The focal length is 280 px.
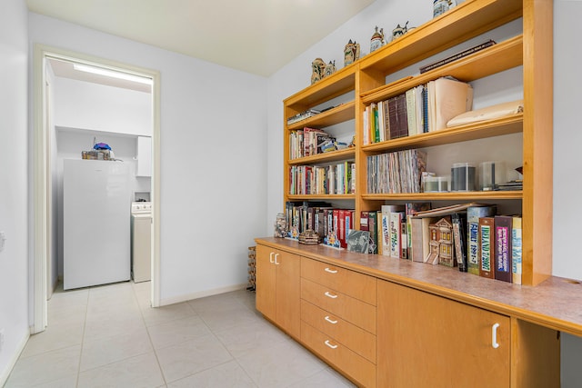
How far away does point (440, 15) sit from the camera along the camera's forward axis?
1.57 m

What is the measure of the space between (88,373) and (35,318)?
0.98 meters

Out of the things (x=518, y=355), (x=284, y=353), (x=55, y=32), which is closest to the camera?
(x=518, y=355)

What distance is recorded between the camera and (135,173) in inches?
182

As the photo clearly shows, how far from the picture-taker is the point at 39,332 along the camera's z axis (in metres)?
2.39

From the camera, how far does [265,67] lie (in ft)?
11.1

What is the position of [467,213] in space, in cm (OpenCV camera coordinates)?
(90, 10, 143)

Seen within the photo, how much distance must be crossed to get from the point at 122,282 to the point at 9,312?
80.6 inches

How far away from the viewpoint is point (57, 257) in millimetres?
3820

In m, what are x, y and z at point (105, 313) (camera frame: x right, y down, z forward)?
(-1.83, 1.19, 2.78)

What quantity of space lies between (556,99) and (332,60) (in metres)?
1.77

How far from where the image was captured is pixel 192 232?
10.3 ft

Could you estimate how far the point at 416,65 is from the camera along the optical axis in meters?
1.94

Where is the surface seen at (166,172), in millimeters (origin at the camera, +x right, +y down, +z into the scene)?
(-1321, -232, 2990)

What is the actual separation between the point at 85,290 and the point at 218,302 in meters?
1.84

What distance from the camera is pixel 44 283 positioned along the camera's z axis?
7.97 ft

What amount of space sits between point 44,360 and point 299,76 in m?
3.26

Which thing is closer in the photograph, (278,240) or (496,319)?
(496,319)

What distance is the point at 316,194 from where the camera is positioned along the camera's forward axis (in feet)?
8.46

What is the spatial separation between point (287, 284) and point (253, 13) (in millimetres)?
2263

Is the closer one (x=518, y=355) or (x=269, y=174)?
(x=518, y=355)

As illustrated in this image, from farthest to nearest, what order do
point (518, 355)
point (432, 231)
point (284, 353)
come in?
point (284, 353) > point (432, 231) > point (518, 355)

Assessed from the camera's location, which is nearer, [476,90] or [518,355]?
[518,355]
